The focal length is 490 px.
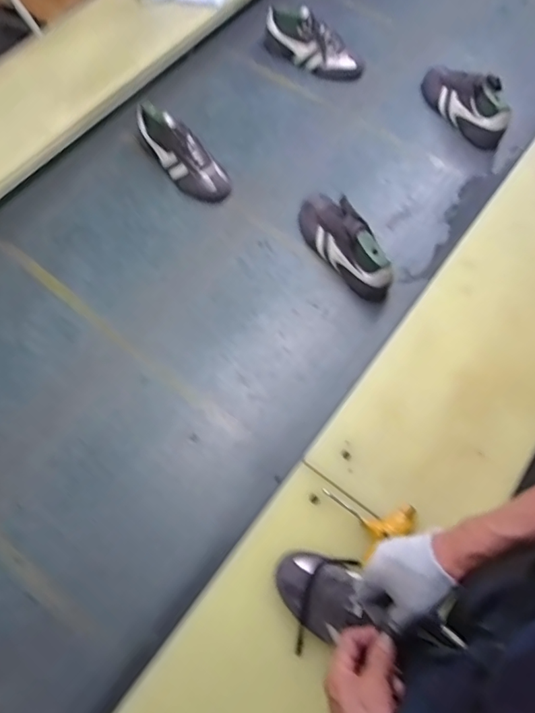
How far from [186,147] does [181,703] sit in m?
0.91

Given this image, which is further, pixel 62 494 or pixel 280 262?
pixel 280 262

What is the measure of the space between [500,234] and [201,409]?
644 mm

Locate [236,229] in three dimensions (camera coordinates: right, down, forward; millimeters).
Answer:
(-59, -244, 926)

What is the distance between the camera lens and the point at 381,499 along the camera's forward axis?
2.271 feet

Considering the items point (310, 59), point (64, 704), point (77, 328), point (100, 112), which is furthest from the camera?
point (310, 59)

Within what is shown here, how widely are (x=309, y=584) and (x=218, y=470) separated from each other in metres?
0.23

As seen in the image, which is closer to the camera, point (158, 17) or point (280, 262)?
point (280, 262)

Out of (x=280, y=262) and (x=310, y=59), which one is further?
(x=310, y=59)

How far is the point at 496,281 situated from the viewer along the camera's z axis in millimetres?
882

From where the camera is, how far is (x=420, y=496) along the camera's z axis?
698 millimetres

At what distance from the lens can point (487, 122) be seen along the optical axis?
0.99m

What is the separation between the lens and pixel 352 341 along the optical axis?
2.839ft

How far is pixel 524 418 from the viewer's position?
77.2 cm

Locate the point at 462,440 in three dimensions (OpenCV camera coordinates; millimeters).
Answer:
(291, 126, 727)

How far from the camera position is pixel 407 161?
1.00m

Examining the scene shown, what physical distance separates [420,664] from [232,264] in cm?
67.3

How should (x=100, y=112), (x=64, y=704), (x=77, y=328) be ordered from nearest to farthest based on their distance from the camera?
(x=64, y=704) → (x=77, y=328) → (x=100, y=112)

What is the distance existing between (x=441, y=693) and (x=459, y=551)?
12.2cm

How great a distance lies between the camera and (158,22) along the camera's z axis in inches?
40.35

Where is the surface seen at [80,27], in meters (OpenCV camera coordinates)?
(-0.410, -0.722, 1.052)

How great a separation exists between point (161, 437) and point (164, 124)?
23.25 inches

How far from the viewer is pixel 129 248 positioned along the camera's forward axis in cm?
91.4
